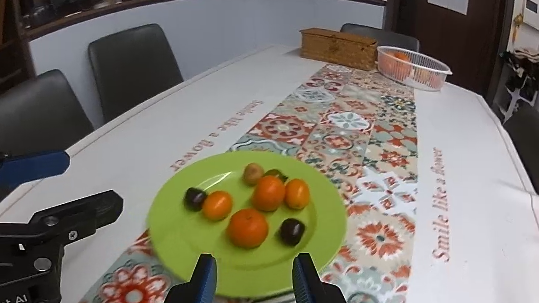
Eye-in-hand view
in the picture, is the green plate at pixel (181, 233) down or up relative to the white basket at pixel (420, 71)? Down
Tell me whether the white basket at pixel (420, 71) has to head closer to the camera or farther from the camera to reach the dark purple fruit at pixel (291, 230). Closer
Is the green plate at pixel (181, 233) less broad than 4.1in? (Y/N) N
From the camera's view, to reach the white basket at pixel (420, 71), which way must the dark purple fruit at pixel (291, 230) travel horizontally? Right
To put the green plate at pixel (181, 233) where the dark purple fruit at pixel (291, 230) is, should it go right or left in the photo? Right
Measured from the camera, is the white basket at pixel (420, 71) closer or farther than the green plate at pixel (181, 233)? Farther
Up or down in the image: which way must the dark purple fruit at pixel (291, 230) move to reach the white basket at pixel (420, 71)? Up
